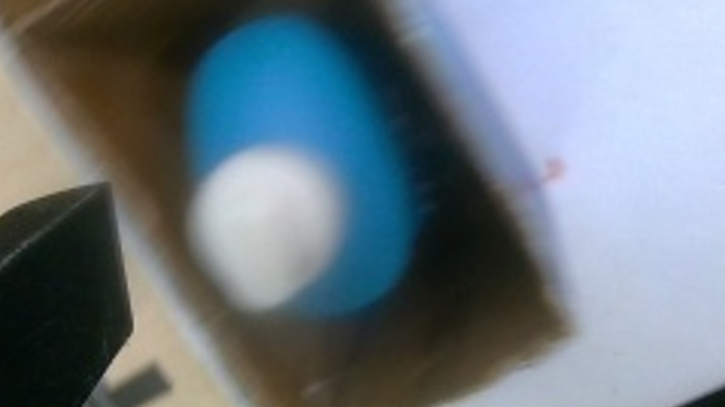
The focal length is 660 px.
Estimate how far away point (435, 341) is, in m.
0.227
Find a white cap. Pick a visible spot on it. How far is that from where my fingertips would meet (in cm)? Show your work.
Where the fingertips would meet: at (438, 229), depth ≈ 11.4 cm
White cap: at (262, 220), depth ≈ 14.4 cm
Forward = object depth - fingertip depth = 14.4 - 11.4 = 3.0 cm
Right of the fingertips ≈ -3.6 cm
Down from the fingertips ≈ 0.0 cm
Distance = √(forward² + right² + down²) = √(3.0² + (-3.6)² + 0.0²) = 4.7 cm
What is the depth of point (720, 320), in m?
0.329
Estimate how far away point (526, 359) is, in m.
0.180
